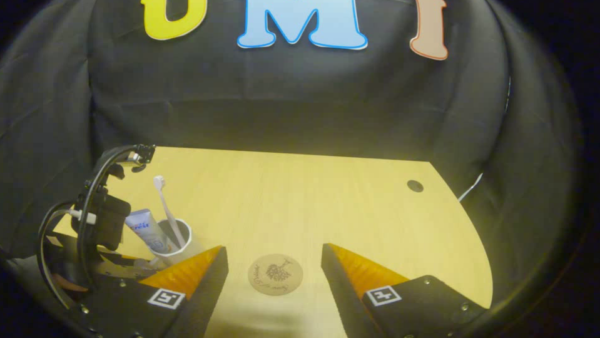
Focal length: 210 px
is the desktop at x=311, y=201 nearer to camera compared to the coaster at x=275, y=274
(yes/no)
no

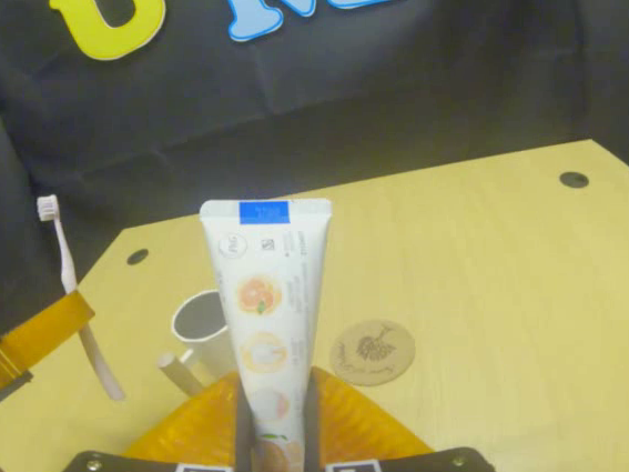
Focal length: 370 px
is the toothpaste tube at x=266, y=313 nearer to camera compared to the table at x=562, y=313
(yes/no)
yes

